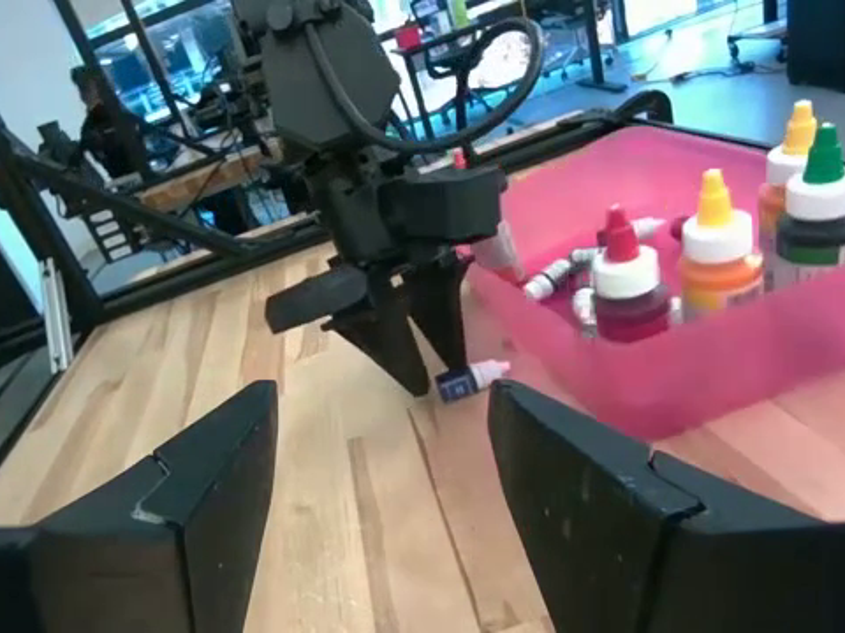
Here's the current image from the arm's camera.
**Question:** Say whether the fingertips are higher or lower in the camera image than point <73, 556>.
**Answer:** Higher.

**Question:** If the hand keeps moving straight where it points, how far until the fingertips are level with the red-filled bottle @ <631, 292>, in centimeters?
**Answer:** 17.1cm.

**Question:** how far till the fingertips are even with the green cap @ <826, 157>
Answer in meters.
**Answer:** 0.180m.

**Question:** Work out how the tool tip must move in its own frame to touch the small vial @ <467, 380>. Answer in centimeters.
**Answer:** Right: 7.0cm / down: 11.3cm / forward: 23.9cm.

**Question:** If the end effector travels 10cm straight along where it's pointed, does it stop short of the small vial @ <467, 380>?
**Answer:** Yes.

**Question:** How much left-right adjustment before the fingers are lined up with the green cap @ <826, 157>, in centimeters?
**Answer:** Right: 21.6cm.

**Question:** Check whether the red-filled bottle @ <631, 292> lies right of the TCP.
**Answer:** Yes.

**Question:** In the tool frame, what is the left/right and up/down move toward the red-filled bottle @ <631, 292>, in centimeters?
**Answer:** Right: 13.1cm / down: 3.1cm.

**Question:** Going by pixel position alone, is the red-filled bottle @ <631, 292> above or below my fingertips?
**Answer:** Above.

